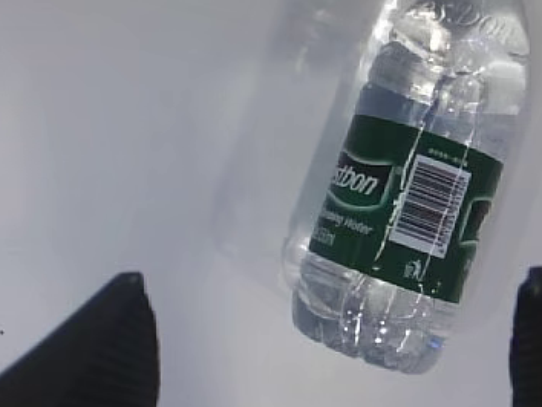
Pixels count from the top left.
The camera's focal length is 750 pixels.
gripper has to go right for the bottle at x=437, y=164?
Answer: yes
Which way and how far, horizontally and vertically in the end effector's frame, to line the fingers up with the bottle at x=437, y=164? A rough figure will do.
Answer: 0.04 meters to the right, then 0.04 meters down
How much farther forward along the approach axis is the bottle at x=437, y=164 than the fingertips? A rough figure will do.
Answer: 0.13 meters
